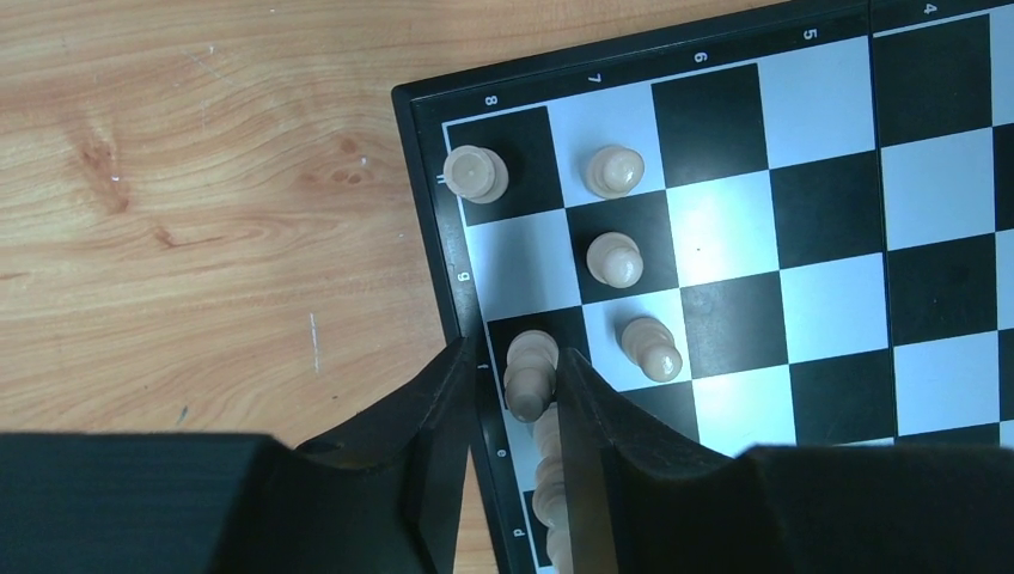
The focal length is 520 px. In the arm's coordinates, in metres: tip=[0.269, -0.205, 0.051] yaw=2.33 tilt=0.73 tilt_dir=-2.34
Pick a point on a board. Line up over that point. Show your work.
Board: at (811, 114)
Where the gripper would land: (513, 356)
Offset right in the image ≈ 0.087 m
Offset up in the image ≈ 0.072 m
Image right, in the arm's axes = (cos(yaw), sin(yaw)) = (cos(2.33), sin(2.33)) = (-0.688, 0.725)
Image up, in the arm's axes = (-sin(yaw), cos(yaw)) = (-0.725, -0.688)
Move = offset right * image right + offset up * image up = 0.087 * (-0.688, 0.725) + 0.072 * (-0.725, -0.688) = (-0.112, 0.014) m
New position = tip + move = (0.269, -0.205) + (-0.112, 0.014) = (0.157, -0.191) m
Distance to move = sqrt((-0.112)^2 + 0.014^2) = 0.113 m
Lined up already (within 0.02 m)? 0.113 >= 0.02, so no
